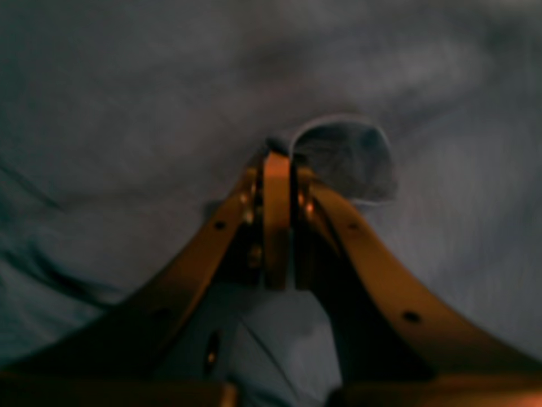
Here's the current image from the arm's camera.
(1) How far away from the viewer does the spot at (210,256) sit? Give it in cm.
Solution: About 7 cm.
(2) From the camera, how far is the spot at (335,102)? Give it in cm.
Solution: Estimated at 19 cm.
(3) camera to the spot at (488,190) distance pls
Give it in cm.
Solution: Estimated at 18 cm.
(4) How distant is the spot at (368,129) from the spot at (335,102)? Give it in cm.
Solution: Best guess: 3 cm.
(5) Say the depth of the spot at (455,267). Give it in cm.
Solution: It's 19 cm away.
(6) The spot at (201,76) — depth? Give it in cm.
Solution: Looks like 19 cm.
